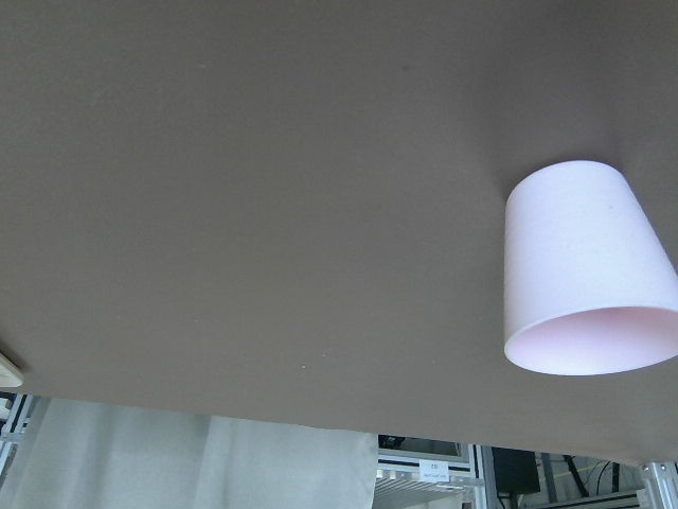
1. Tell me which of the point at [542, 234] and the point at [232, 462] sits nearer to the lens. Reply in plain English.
The point at [542, 234] is the nearer one.
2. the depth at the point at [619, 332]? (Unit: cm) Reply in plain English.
I'd estimate 23.0 cm.
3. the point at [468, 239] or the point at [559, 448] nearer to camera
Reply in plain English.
It's the point at [468, 239].
